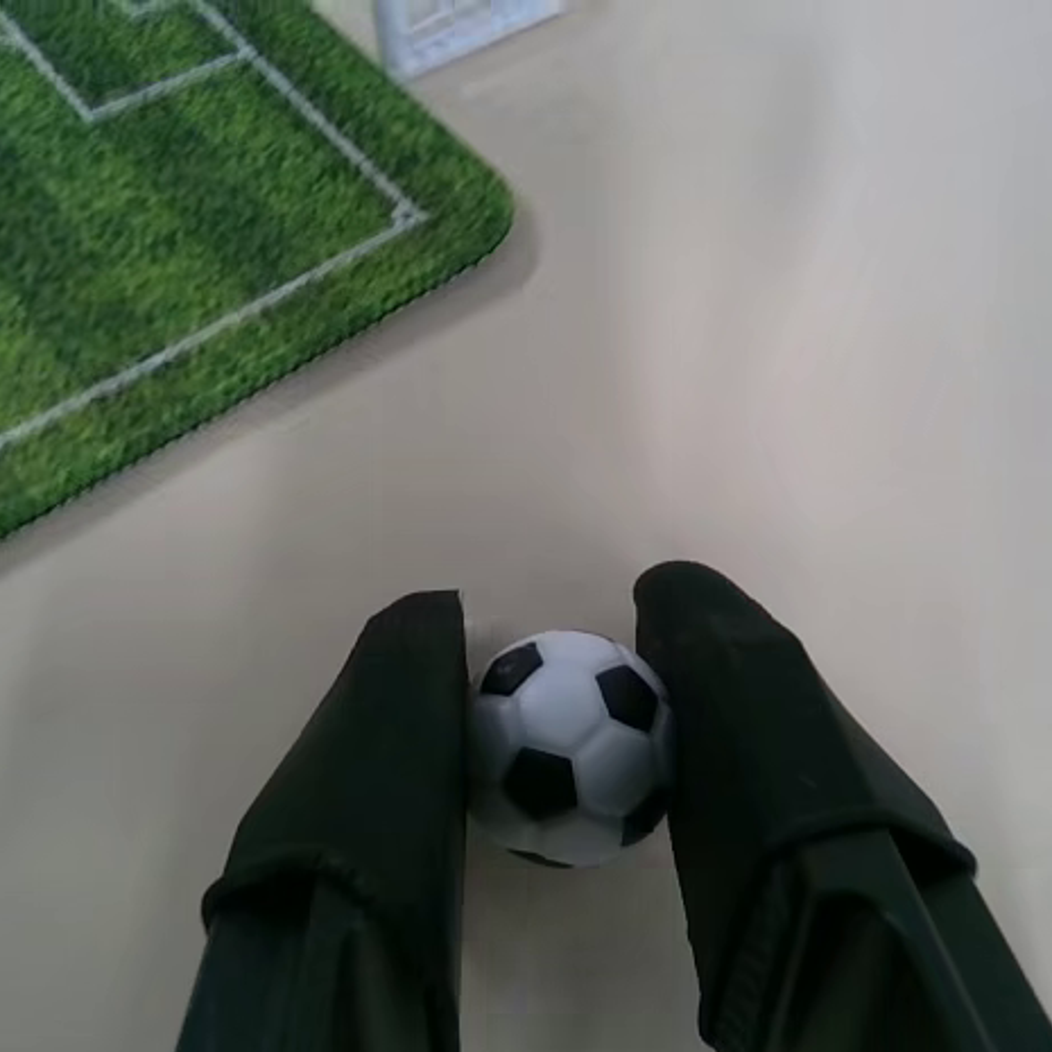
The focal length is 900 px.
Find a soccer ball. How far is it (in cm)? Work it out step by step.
Location: (573, 745)
Endpoints: (569, 865), (574, 632)
Size in pixels = √((574 − 569)² + (865 − 632)²) = 233 px
Physical size ≈ 2.1 cm
Depth = focal length × physical size ÷ size in pixels = 900 × 2.1 ÷ 233 = 8.1 cm
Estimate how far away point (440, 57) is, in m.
0.143
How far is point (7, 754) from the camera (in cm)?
9.7
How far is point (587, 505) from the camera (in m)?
0.115
